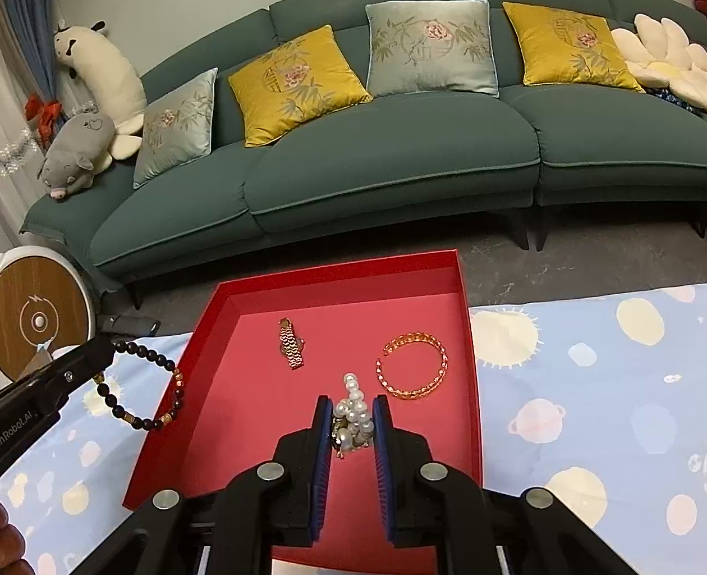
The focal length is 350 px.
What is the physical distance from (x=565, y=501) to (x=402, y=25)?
4.012 ft

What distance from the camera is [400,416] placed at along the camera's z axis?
239mm

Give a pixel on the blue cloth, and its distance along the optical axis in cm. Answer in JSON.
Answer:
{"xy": [632, 400], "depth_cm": 18.5}

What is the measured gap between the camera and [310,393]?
27.6 cm

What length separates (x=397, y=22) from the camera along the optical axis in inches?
34.88

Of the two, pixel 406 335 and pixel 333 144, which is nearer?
pixel 406 335

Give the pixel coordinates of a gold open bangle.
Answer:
(412, 366)

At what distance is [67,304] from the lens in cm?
92.7

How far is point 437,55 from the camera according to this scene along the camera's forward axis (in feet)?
2.85

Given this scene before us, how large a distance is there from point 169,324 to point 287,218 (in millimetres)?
644

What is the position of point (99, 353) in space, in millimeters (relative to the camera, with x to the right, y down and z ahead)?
(-138, 33, 149)

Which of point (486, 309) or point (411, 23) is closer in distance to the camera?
point (486, 309)

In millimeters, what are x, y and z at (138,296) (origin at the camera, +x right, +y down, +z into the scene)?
(-922, 23, 1278)

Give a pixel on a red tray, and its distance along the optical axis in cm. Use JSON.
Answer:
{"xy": [217, 310], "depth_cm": 33.6}

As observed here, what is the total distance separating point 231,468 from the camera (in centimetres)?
23.6

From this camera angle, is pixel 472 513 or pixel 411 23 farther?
pixel 411 23

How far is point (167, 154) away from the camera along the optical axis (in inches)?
43.24

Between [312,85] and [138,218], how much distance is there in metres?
0.69

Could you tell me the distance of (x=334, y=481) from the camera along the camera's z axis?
0.21m

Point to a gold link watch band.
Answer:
(290, 345)

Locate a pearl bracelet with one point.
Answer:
[354,416]

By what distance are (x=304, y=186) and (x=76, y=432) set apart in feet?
2.20
